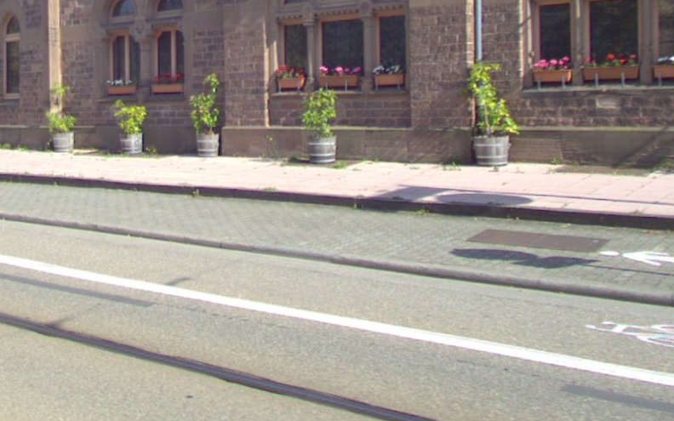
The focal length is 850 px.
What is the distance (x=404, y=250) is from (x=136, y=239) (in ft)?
10.5

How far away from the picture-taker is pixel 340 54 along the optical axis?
53.1 feet

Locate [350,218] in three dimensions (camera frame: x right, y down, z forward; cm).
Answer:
(14, 9, 1134)

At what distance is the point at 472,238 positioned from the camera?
9.92 metres

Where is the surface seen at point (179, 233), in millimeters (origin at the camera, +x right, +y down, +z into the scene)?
(-1901, 291, 10282)

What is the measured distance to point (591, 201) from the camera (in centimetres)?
1115

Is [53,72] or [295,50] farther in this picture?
[53,72]

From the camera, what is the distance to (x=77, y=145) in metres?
19.8

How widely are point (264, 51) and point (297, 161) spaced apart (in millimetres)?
2263

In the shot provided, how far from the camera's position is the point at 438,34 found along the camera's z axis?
48.3 feet

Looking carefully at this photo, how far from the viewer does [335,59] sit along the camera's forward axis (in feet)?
53.0

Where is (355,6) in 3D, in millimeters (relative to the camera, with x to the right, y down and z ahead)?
(348, -3636, 15731)

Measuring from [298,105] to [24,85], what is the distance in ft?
26.6

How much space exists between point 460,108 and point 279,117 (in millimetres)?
3632

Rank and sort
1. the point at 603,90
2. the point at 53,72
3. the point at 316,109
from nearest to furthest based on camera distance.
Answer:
the point at 603,90, the point at 316,109, the point at 53,72

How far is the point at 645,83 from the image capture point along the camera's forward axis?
543 inches

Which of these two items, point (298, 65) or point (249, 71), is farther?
point (298, 65)

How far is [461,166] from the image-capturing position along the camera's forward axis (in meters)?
14.7

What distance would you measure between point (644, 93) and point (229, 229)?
6.84 m

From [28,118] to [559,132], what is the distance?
496 inches

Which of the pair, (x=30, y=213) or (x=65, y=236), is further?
(x=30, y=213)

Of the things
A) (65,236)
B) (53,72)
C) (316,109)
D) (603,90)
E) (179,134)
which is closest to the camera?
(65,236)

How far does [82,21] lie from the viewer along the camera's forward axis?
19.4 meters
